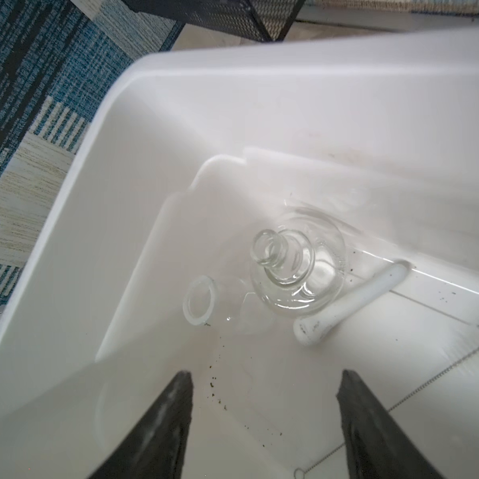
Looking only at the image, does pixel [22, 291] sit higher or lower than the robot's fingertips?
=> Pixel [22, 291] is higher in the image.
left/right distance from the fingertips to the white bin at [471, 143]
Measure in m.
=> Best guess: 0.060 metres to the right.
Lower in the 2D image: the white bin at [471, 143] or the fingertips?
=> The fingertips are lower in the 2D image.
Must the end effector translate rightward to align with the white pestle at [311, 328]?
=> Yes.
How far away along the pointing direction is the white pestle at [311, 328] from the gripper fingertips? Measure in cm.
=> Something like 9.9 centimetres.
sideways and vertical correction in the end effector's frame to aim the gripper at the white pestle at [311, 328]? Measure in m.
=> You'd move 0.038 metres to the right and 0.070 metres down.
